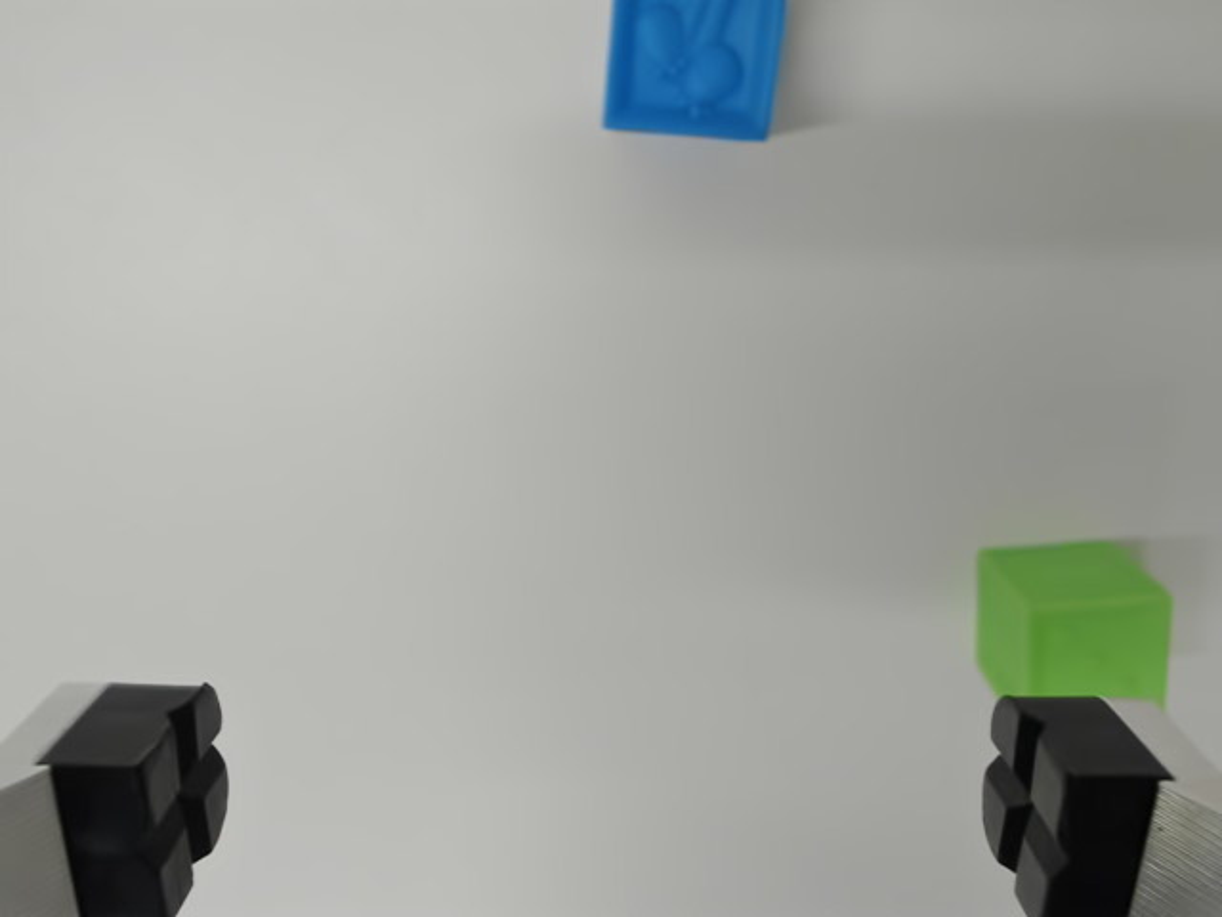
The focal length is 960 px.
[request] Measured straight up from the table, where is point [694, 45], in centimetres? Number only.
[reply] 4.7
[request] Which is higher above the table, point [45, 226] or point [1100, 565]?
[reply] point [1100, 565]
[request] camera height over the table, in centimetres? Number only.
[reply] 38.0
